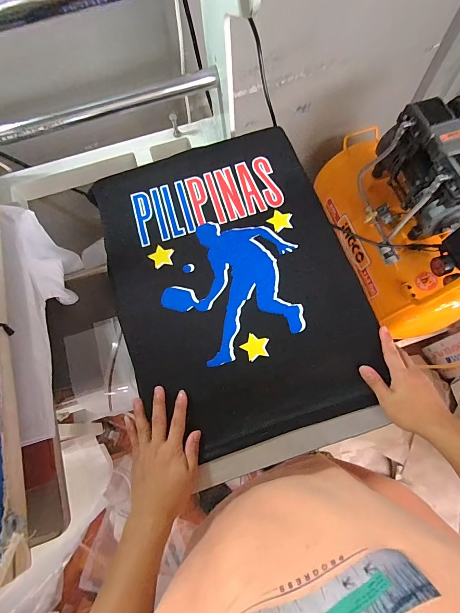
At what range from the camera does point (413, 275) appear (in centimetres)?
94.1

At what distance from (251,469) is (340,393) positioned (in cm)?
17.3

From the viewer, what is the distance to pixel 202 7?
2.029 feet

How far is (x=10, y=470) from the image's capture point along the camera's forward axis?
1.210 ft

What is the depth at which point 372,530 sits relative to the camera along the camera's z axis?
250mm

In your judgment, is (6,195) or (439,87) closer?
(6,195)

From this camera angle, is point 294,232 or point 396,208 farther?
point 396,208

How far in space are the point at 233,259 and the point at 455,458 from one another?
422mm

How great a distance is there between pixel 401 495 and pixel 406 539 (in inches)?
11.24

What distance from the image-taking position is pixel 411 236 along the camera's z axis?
2.839ft

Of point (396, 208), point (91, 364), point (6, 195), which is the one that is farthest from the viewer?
point (396, 208)

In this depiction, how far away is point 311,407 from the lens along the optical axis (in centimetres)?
47.8

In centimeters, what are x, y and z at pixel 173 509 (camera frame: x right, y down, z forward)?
(-7.2, 25.9, 39.8)

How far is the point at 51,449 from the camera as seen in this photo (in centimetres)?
48.3

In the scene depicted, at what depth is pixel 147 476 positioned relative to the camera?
1.388ft

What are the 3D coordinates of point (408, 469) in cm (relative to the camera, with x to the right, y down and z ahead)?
(68.0, 62.0, 117.2)

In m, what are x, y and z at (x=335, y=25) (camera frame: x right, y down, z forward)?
(0.279, -0.737, 0.843)

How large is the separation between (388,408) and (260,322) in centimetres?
22.5

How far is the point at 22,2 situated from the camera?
1.822ft

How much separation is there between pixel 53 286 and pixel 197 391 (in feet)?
1.14

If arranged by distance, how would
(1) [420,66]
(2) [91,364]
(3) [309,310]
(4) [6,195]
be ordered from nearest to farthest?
(3) [309,310], (2) [91,364], (4) [6,195], (1) [420,66]

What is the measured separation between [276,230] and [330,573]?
47.9cm

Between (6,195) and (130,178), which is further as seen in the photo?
(6,195)
